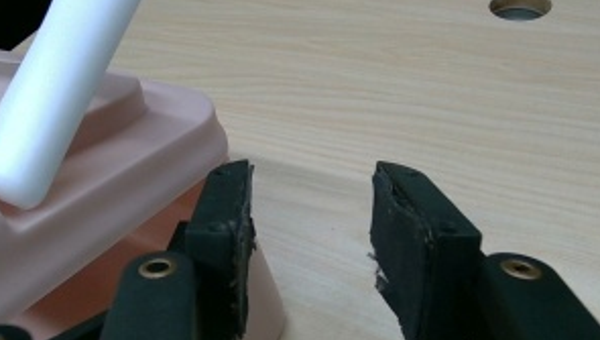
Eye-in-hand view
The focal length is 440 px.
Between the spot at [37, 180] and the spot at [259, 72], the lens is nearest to the spot at [37, 180].
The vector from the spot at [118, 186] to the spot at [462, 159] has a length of 24.0 cm.
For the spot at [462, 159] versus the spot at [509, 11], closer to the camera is the spot at [462, 159].
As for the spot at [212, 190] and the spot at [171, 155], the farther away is the spot at [171, 155].
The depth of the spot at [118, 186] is 12.7 cm.
